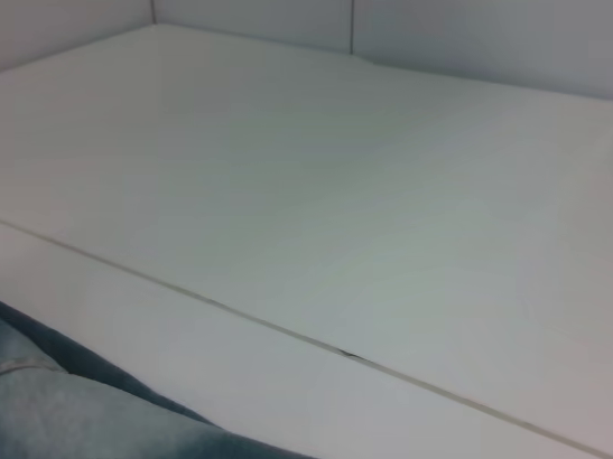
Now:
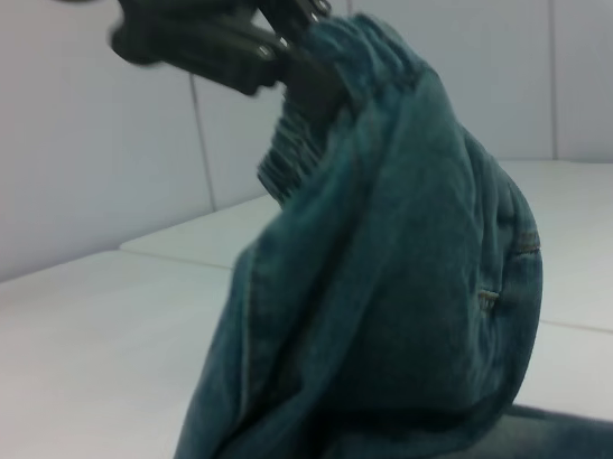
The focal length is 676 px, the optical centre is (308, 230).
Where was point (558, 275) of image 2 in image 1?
[305, 243]
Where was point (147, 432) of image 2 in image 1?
out of view
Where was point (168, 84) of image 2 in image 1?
out of view
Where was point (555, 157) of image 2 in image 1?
[350, 51]
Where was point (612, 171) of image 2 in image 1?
[399, 78]
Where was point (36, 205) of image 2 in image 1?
out of view
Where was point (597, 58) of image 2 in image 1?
out of view
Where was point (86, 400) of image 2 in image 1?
out of view
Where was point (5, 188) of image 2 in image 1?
out of view
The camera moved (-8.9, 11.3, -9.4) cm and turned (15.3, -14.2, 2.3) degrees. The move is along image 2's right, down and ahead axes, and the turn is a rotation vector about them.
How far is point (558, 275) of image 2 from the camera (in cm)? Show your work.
Match in image 1: (305, 243)
Lens distortion: small
Corrected for the turn = (305, 243) rotated by (-15.3, 14.2, -2.3) degrees = (485, 430)
Disparity in y = 430 - 275 = 155 px
Pixels from centre = 430 - 230 = 200 px
Depth = (focal length * move down - pixels from centre * move ahead) / disparity = (676 * 11.3 - 200 * (-9.4)) / 155 = (7638.8 - (-1880)) / 155 = 9518.8 / 155 = 61.4 cm
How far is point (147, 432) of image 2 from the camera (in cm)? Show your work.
Match in image 1: out of view, so can't triangulate
Depth ≈ 44.3 cm
